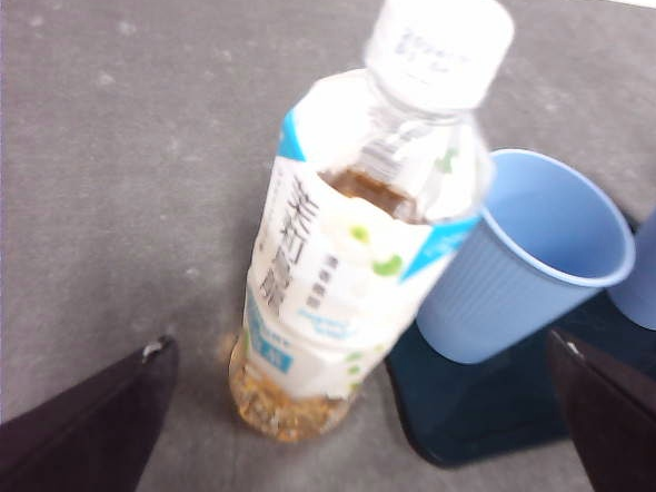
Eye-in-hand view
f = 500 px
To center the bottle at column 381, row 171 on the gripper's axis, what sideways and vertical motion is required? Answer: Move 0.003 m to the right and 0.039 m up.
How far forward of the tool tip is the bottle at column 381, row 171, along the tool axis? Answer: Around 0.020 m to go.
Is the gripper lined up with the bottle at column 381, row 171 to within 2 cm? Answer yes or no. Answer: No
